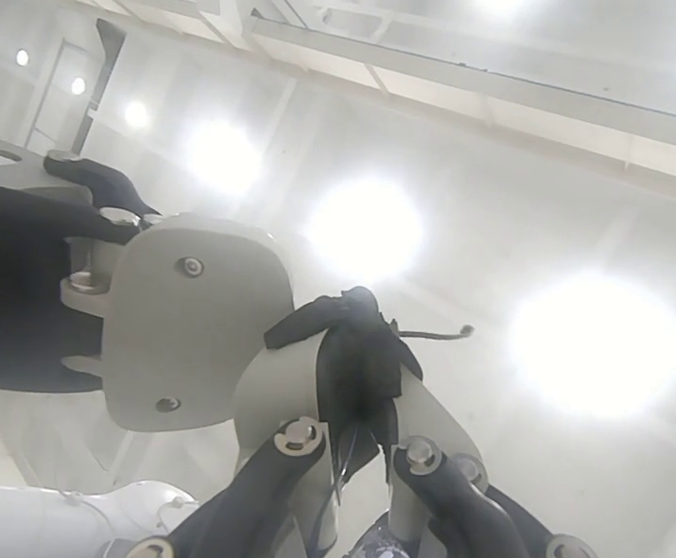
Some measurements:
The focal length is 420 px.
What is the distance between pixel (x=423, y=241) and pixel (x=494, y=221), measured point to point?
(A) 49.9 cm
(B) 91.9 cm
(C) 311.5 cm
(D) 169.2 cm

(B) 91.9 cm

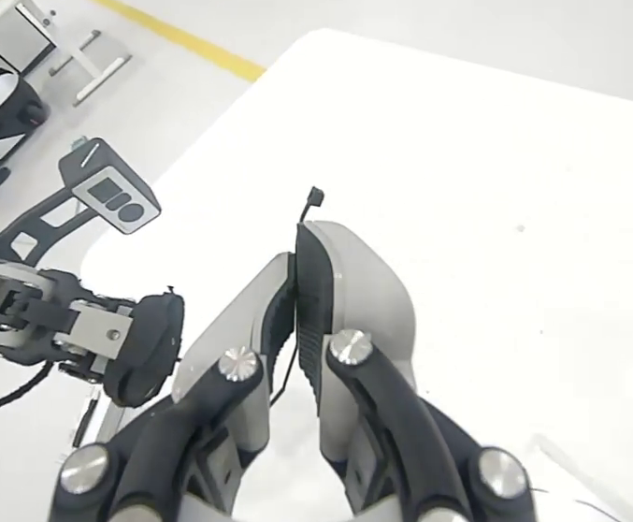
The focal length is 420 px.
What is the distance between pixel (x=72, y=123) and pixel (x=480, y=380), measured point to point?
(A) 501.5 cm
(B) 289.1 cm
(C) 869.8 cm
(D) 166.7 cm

(B) 289.1 cm

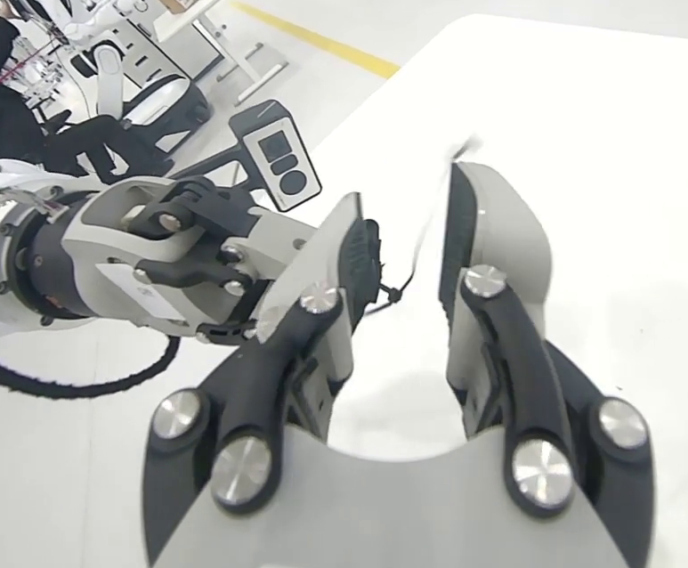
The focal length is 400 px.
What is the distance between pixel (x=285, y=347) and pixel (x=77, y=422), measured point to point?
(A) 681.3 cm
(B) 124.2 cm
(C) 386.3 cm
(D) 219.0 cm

(D) 219.0 cm

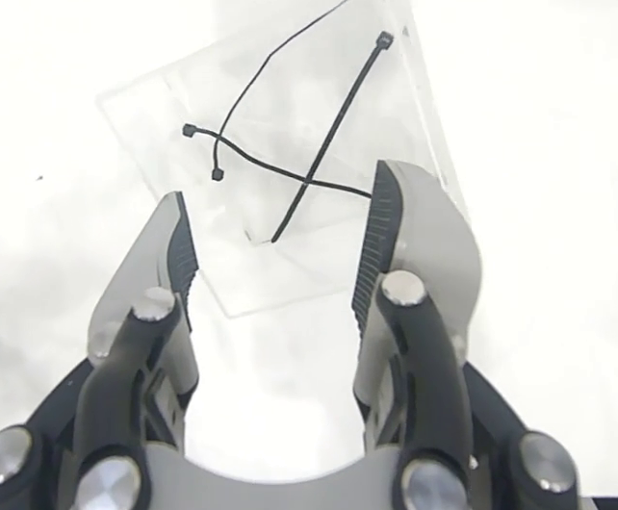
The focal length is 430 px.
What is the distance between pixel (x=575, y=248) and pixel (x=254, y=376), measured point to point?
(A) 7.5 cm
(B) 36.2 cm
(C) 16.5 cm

(C) 16.5 cm

